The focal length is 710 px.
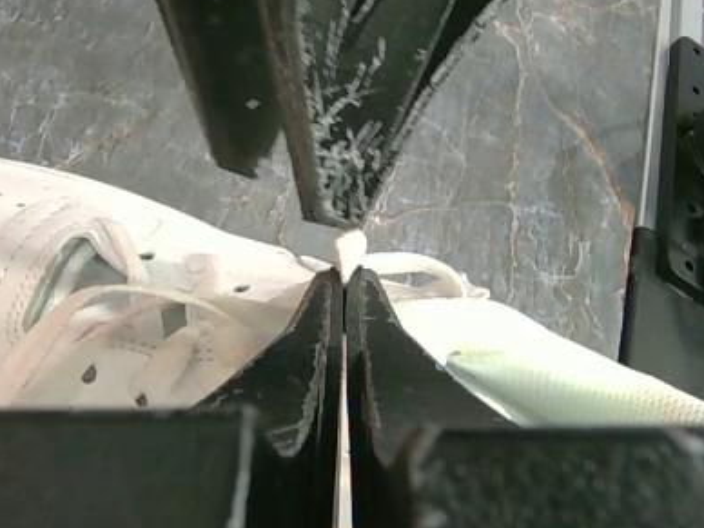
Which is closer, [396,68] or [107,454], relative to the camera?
[107,454]

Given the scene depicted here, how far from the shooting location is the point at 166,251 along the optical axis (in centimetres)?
18.5

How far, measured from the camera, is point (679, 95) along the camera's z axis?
0.433m

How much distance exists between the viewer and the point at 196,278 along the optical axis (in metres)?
0.177

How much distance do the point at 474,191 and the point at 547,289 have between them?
5.7 centimetres

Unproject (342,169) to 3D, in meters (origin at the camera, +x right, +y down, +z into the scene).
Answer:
(-0.002, -0.017, 0.125)

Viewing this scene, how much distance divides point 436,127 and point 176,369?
0.219m

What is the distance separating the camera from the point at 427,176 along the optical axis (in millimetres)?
328

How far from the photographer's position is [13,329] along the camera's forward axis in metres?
0.158

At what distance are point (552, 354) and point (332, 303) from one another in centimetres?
9.9

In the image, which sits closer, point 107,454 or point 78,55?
point 107,454

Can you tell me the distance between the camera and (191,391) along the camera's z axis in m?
0.156

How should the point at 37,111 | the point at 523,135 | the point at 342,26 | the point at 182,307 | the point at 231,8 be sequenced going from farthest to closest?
the point at 523,135
the point at 37,111
the point at 182,307
the point at 231,8
the point at 342,26

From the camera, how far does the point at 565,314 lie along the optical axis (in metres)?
0.334

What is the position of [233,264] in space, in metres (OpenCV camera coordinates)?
(-0.032, 0.000, 0.191)

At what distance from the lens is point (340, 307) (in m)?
0.127

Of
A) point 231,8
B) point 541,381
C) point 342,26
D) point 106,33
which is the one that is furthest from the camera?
point 106,33

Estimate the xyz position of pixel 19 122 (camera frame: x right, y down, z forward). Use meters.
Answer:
(-0.119, -0.051, 0.250)

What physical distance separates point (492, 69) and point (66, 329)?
0.287m

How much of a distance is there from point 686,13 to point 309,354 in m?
0.511

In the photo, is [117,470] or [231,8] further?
[231,8]

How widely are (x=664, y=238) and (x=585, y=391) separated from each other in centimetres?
20.9

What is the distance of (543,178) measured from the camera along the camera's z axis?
0.364m
